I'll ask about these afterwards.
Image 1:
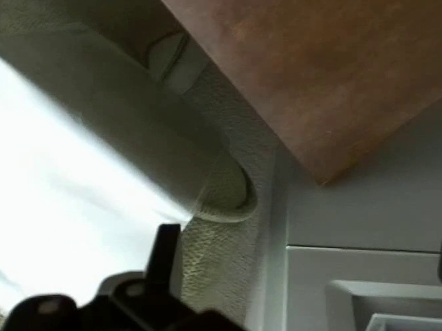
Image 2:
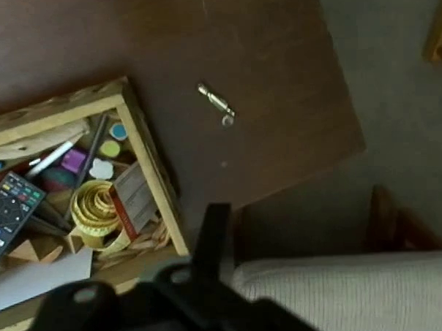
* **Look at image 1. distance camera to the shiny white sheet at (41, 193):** 26cm.
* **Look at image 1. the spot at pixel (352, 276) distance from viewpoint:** 28cm.
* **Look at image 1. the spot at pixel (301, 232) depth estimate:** 33cm.
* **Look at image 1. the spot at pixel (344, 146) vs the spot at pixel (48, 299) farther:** The spot at pixel (344, 146).
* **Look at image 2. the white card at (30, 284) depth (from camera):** 63cm.
